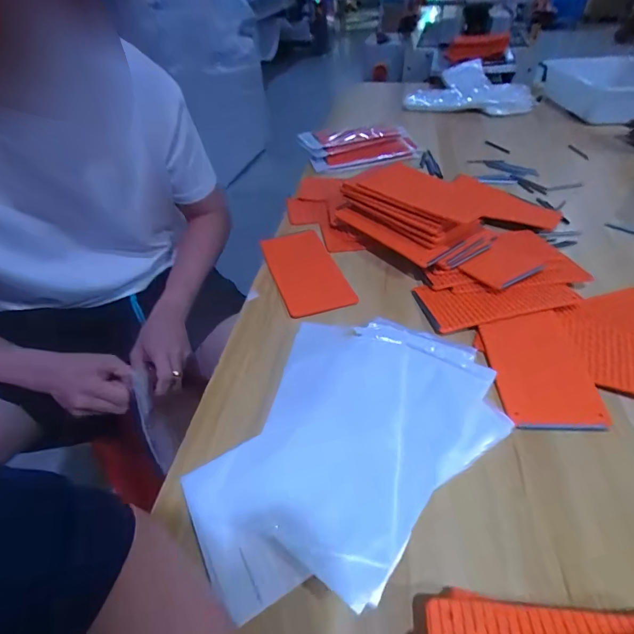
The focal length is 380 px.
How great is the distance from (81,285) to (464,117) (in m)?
1.144

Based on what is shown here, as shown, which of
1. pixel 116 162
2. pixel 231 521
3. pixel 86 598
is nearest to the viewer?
pixel 86 598

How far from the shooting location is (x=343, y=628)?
0.897 feet

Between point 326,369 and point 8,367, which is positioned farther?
point 8,367

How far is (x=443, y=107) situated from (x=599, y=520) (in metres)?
1.204

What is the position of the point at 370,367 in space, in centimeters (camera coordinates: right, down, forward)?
(5.8, 5.5, 40.8)

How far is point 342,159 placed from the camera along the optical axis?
86.1cm

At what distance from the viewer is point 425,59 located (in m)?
1.603

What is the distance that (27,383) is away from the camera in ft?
1.664

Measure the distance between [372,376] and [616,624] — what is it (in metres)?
0.246

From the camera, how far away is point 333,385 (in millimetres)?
401

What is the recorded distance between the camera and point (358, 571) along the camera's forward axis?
0.276 m

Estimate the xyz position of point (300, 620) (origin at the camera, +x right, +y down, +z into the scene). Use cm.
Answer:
(-1.2, 22.3, 27.6)

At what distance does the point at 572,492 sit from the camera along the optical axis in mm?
333

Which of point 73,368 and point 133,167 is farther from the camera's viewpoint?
point 133,167

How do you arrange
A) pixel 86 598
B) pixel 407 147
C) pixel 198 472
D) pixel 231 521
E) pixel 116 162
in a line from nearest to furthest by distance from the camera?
pixel 86 598
pixel 231 521
pixel 198 472
pixel 116 162
pixel 407 147

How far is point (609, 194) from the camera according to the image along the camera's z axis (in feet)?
2.471

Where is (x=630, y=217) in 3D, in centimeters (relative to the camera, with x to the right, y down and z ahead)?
(55.9, -17.8, 67.1)

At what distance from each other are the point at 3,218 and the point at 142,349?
9.69 inches

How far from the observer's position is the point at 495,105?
3.745 ft

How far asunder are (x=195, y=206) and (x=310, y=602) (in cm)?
59.8

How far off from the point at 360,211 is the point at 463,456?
41.5cm

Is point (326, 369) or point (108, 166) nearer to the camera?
point (326, 369)
